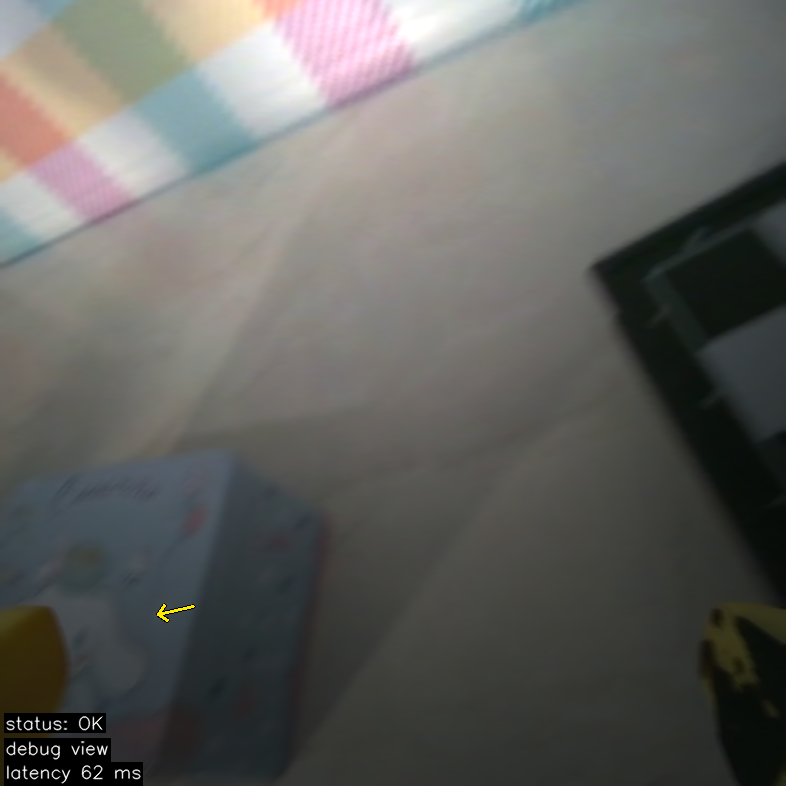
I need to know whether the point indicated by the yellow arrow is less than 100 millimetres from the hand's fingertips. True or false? False.
